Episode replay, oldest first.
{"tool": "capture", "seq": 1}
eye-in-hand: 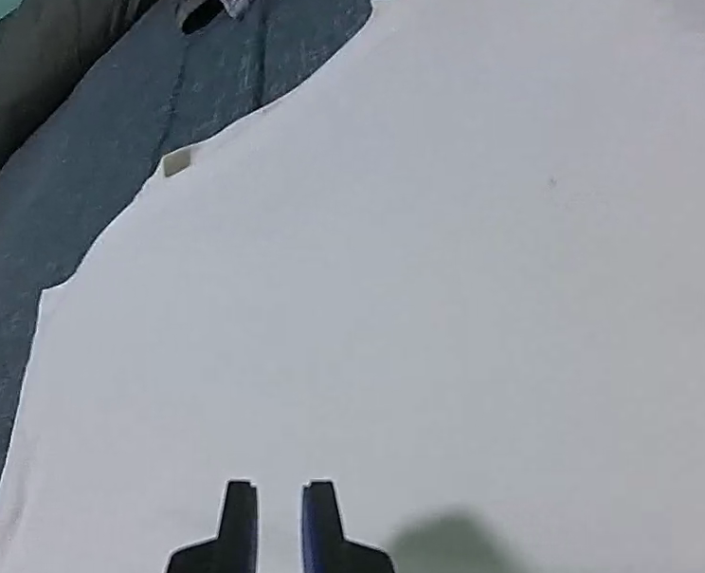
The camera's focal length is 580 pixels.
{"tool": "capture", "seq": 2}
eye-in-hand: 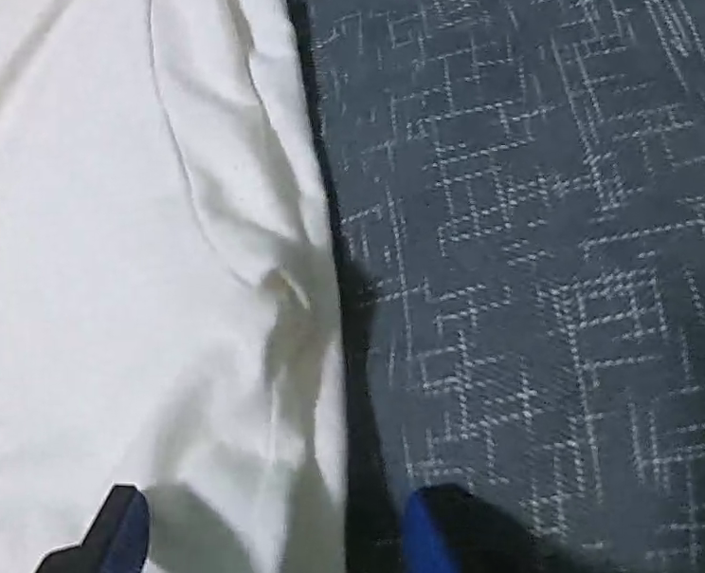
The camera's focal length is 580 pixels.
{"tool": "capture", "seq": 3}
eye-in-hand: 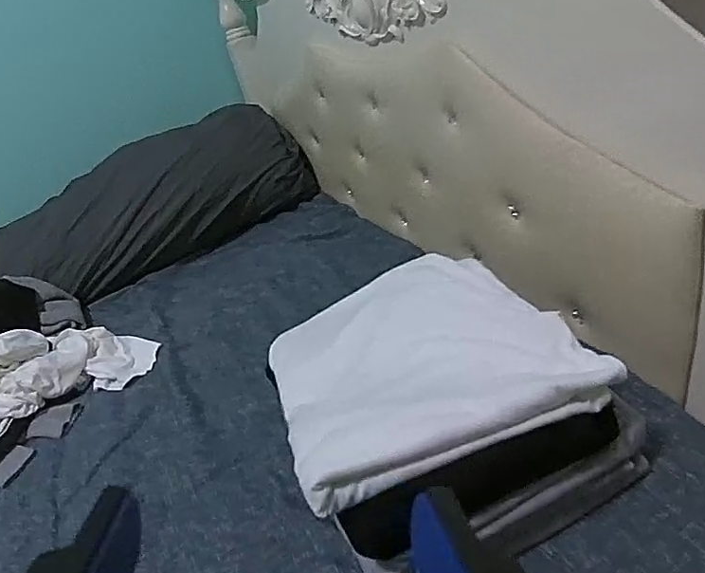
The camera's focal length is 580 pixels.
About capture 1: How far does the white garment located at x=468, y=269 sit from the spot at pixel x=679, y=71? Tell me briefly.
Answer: Straight line: 0.088 m.
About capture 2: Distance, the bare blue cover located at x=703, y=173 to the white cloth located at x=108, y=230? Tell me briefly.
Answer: 0.159 m
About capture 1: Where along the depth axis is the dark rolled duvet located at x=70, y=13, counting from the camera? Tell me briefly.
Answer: 0.802 m or so.
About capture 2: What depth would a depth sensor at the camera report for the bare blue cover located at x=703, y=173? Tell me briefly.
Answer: Roughly 0.106 m.
